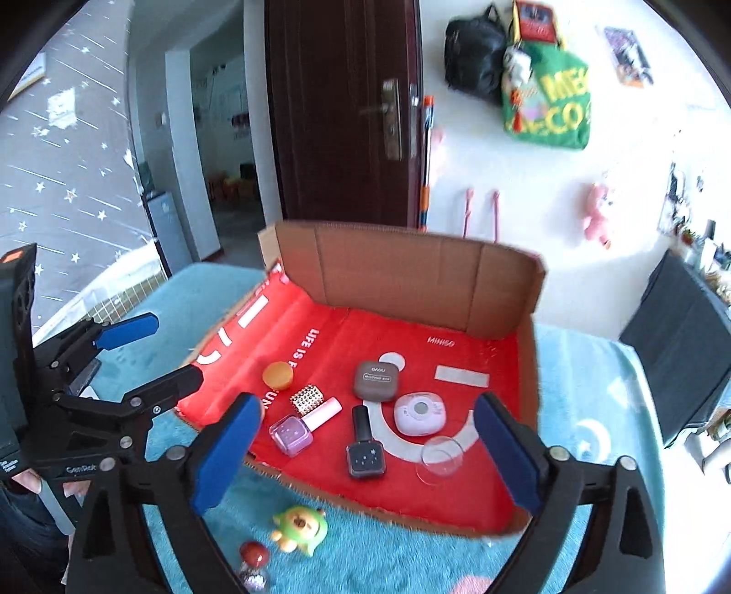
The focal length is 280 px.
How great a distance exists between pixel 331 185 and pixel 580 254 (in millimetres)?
1078

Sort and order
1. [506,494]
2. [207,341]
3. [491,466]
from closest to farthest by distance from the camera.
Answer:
[506,494] → [491,466] → [207,341]

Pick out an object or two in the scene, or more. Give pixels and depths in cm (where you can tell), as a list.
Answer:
- clear glass dish (440,459)
- black polish bottle (364,450): 23.3 cm
- dark cabinet (676,343)

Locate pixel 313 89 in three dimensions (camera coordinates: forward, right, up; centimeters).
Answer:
(78.8, -20.1, 86.5)

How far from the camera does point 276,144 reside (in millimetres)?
1113

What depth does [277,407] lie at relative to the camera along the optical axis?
0.961 ft

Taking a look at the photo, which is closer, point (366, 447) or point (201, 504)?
point (201, 504)

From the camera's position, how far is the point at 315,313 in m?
0.42

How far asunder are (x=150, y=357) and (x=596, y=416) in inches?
25.70

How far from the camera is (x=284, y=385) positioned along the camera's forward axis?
30.0cm

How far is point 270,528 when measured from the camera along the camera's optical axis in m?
0.19

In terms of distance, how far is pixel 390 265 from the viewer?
0.35 metres

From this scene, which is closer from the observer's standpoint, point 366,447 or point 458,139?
point 366,447

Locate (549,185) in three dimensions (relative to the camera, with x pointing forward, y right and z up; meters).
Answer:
(0.817, 0.703, 0.503)

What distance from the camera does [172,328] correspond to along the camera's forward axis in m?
0.41

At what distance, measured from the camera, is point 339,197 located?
103.6cm

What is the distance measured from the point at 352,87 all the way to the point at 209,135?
4.62m

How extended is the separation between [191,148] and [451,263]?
2.40m
